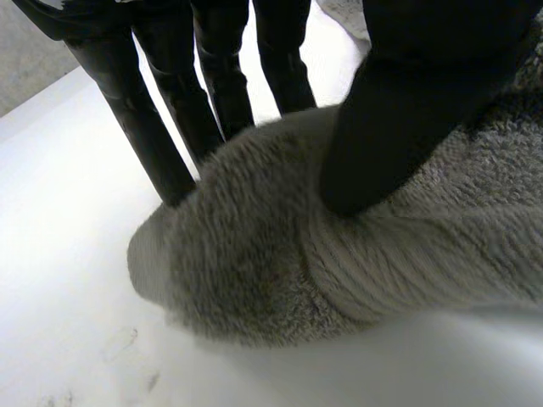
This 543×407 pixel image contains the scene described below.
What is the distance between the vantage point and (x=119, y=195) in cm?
24.8

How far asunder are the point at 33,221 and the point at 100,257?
0.360 ft

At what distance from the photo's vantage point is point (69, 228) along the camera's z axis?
0.798ft

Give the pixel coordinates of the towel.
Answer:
[339,255]

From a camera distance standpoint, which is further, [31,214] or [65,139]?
[65,139]

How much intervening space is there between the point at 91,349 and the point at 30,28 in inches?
22.07

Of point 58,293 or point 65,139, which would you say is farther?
point 65,139

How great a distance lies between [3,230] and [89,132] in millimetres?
124

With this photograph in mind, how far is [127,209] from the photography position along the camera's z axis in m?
0.232

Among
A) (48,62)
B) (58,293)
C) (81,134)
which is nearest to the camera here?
(58,293)

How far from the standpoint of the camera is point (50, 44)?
52.8 centimetres

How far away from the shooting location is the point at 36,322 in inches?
7.47

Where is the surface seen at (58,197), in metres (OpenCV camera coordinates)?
(-0.182, -0.007, 0.281)

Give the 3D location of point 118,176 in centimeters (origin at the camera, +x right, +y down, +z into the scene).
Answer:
(-12.4, -2.4, 26.6)

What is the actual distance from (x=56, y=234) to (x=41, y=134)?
9.18 inches

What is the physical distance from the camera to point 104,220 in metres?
0.233

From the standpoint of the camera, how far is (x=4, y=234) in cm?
27.4

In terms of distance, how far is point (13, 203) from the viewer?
309 mm
